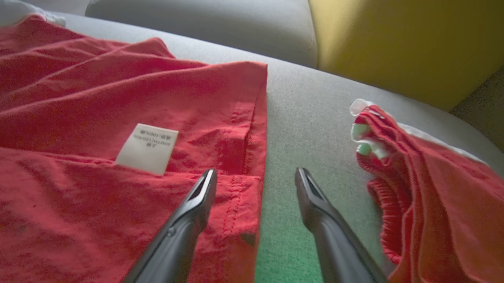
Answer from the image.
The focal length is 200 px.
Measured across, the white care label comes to 2.9 cm.
